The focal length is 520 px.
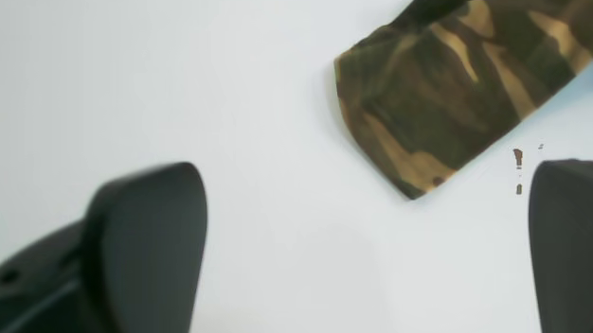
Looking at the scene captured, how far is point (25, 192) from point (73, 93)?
0.06 meters

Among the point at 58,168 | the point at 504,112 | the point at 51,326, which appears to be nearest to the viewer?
the point at 51,326

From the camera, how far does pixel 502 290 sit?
19.4cm

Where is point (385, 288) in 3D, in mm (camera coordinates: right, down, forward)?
(38, 52, 211)

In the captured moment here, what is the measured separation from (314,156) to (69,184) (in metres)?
0.13

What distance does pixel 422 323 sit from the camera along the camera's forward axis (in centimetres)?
19.9

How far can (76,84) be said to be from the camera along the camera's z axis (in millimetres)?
323

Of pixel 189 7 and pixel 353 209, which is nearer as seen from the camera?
pixel 353 209

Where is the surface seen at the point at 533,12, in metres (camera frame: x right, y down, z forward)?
(0.090, -0.059, 0.191)

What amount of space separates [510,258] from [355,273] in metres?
0.07

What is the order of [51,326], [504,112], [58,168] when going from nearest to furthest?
[51,326]
[504,112]
[58,168]

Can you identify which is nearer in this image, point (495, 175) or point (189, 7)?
point (495, 175)

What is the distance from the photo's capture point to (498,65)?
0.20 metres

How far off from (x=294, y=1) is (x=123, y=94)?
109mm

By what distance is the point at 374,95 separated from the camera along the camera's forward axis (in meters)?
0.22

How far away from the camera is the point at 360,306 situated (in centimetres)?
21.1

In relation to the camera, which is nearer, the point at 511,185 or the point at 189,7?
the point at 511,185

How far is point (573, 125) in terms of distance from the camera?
8.65 inches

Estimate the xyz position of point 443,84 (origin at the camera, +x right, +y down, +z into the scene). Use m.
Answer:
(0.060, -0.033, 0.208)

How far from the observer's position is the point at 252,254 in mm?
239

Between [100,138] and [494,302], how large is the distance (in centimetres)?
22.1

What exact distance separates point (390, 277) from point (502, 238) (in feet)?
0.16

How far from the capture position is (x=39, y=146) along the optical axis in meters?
0.31
